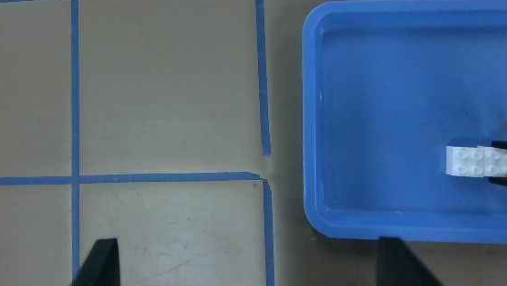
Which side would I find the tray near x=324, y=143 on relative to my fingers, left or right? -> right
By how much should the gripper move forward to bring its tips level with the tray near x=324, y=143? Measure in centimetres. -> 33.9
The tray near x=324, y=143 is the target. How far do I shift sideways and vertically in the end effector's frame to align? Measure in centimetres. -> 11.4 to the right and 4.2 down
